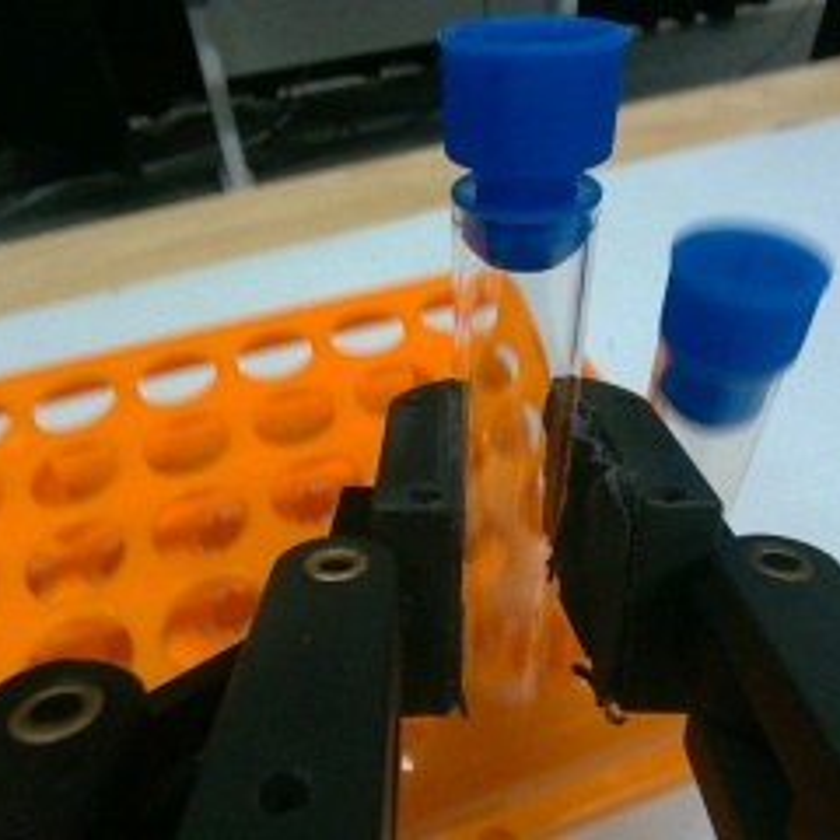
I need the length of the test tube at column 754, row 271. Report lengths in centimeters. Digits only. 2.6
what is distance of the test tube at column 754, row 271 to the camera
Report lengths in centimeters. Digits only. 7.9
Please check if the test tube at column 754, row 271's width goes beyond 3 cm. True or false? false
